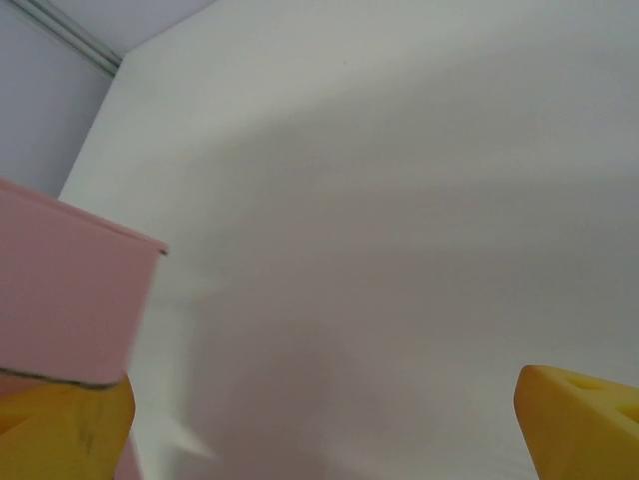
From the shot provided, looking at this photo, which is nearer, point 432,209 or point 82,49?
point 432,209

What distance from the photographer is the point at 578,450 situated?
7.3 centimetres

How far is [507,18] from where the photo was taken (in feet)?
0.88

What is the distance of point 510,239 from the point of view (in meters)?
0.21

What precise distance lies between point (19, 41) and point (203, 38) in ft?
1.14

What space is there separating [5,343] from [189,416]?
0.832 feet

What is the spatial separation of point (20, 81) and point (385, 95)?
2.182ft

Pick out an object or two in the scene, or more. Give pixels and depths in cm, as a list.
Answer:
- paper box (70, 299): 8.0 cm

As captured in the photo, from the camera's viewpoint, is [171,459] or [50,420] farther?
[171,459]

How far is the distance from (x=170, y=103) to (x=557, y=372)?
1.832 feet

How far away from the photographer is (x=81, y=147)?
72.0 centimetres

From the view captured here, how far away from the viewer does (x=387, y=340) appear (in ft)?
0.76

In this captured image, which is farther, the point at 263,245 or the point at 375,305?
the point at 263,245

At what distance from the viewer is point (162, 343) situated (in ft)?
1.14

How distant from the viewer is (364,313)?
245 mm

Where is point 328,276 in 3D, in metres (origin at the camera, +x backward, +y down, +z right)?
(-0.272, 0.026, 0.005)

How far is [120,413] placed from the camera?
0.09 meters

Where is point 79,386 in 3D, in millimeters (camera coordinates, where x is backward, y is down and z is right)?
(-80, 30, -50)
